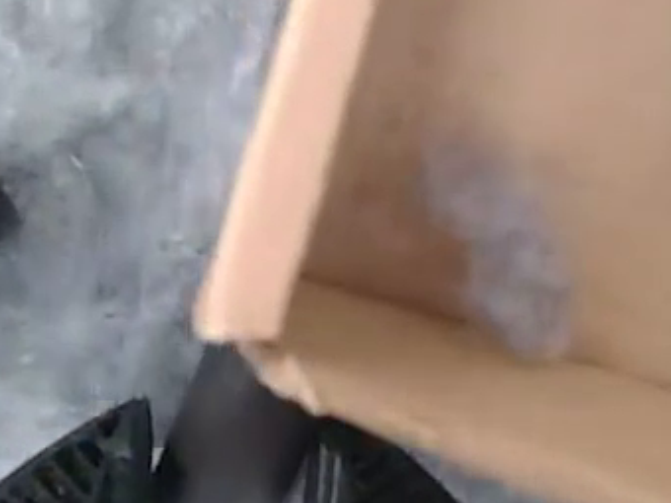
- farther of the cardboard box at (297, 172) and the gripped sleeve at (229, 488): The gripped sleeve.
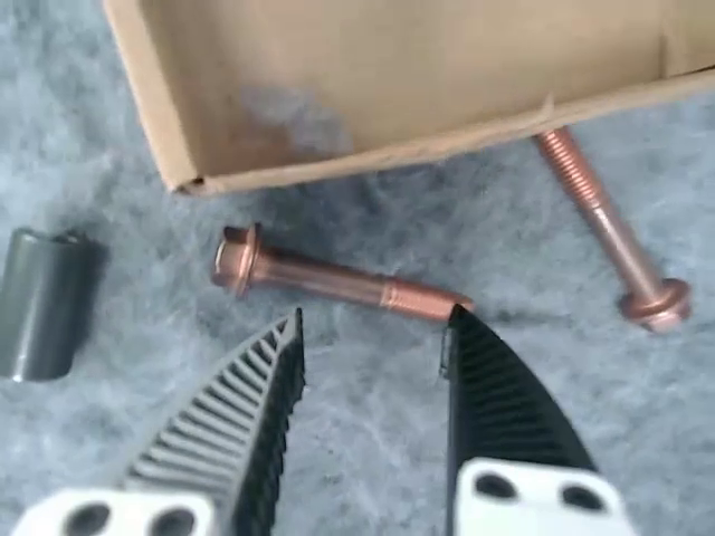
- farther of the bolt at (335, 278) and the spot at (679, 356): The spot at (679, 356).
